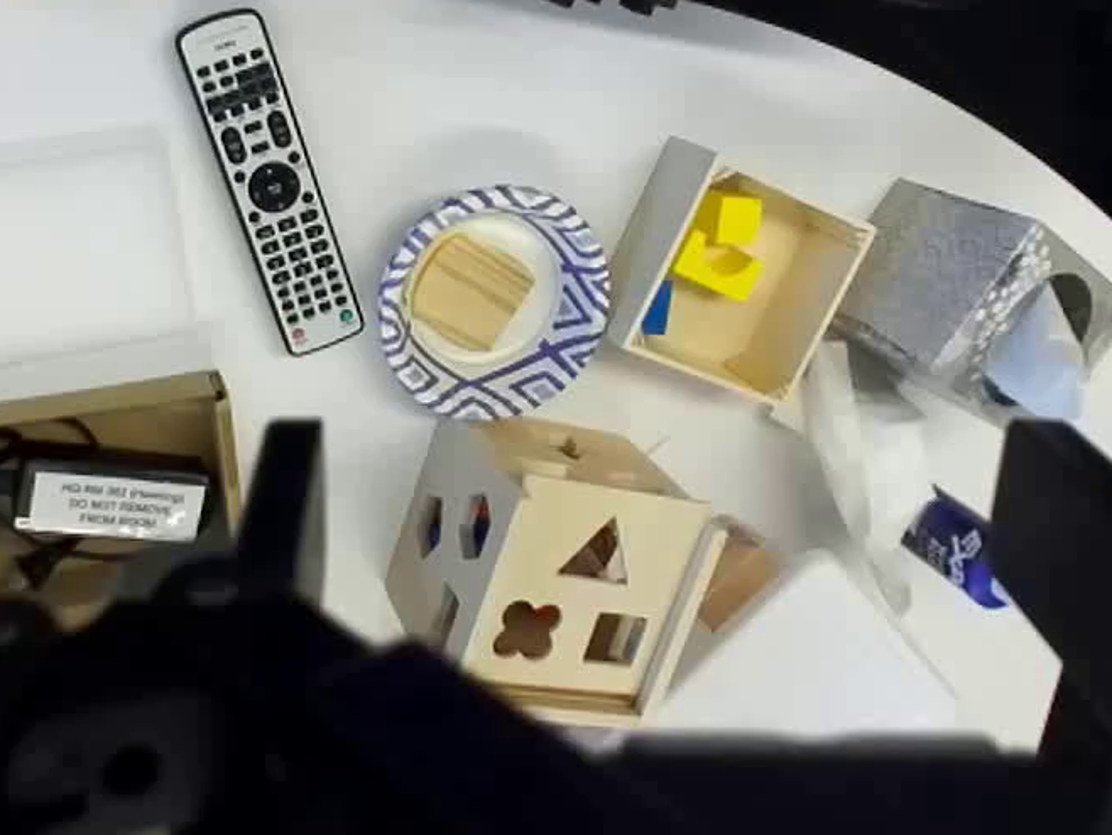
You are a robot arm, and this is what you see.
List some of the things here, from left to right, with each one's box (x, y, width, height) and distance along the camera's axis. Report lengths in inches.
remote control: [176, 8, 187, 347]; 26.9 in
patterned paper plate: [377, 186, 233, 235]; 31.6 in
wooden shape sorter box: [387, 418, 338, 307]; 28.1 in
small wooden box: [605, 137, 270, 265]; 33.2 in
yellow toy block: [673, 228, 89, 73]; 32.0 in
yellow toy block: [693, 191, 69, 56]; 31.3 in

